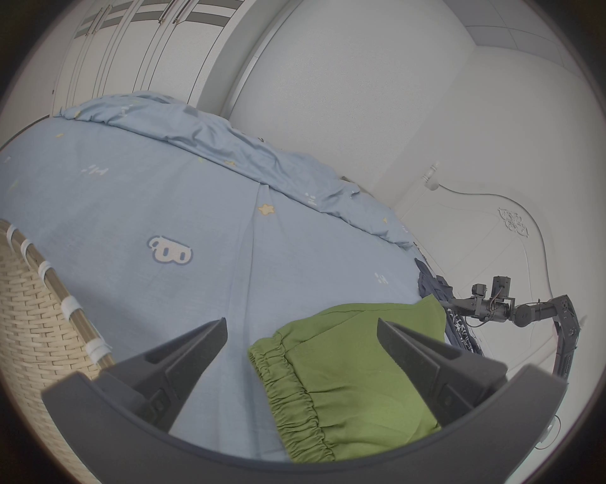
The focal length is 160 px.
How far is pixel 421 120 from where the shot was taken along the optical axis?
3.841 feet

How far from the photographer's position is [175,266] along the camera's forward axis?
0.140 m

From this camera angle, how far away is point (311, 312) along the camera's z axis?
0.195 metres

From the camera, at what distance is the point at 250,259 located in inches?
8.03

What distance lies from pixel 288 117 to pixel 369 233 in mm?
1155

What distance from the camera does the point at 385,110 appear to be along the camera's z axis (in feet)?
3.686

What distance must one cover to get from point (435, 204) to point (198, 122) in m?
1.346

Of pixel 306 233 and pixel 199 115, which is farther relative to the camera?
pixel 199 115

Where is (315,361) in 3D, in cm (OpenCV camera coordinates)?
(1.2, 11.1, 13.1)

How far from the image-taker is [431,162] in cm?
102.8

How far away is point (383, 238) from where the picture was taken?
633 mm

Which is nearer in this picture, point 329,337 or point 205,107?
point 329,337

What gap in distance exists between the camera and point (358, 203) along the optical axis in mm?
575

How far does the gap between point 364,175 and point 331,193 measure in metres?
1.274

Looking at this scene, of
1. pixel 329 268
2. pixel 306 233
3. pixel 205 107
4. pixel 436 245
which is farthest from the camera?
pixel 436 245

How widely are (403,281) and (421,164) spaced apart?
125.6 cm

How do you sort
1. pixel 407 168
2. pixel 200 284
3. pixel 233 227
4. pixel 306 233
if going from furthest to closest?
pixel 407 168 > pixel 306 233 > pixel 233 227 > pixel 200 284

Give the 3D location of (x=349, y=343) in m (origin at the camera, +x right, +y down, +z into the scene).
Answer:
(0.053, 0.115, 0.165)

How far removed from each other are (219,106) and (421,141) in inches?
67.47

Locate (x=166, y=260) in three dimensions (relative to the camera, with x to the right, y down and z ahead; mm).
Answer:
(-140, 18, 138)

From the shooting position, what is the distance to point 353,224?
53.0 cm

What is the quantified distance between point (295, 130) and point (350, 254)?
49.65 inches

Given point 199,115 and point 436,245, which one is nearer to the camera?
point 199,115
